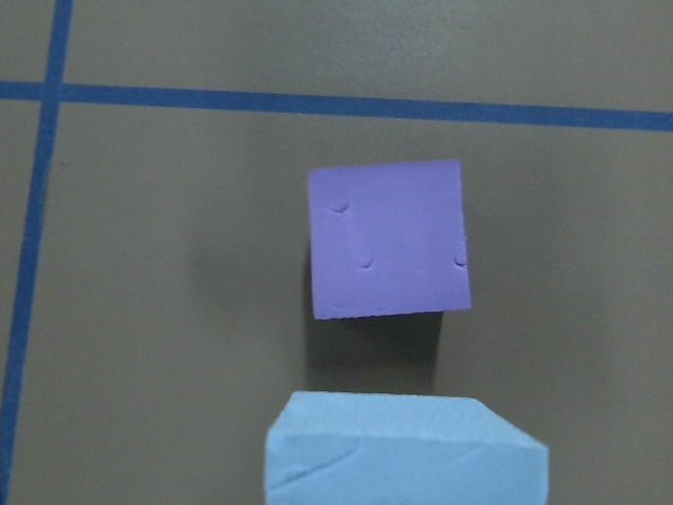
Prompt: Between the spot at pixel [304, 475] and the spot at pixel [306, 259], which is at greater depth?
Response: The spot at pixel [306, 259] is the more distant one.

Prompt: I wonder if the spot at pixel [455, 457] is further away from the camera than the spot at pixel [266, 71].
Response: No.

Prompt: How much is the distance from the spot at pixel [284, 310] to the spot at pixel [266, 71] in cm?
Response: It comes to 12.6 centimeters.

